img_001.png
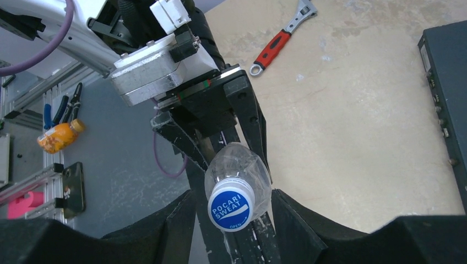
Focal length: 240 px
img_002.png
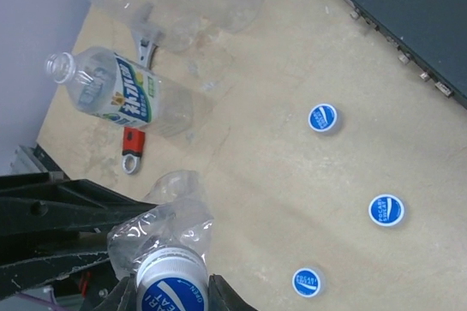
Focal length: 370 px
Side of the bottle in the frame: left.
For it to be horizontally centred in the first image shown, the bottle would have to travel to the right.
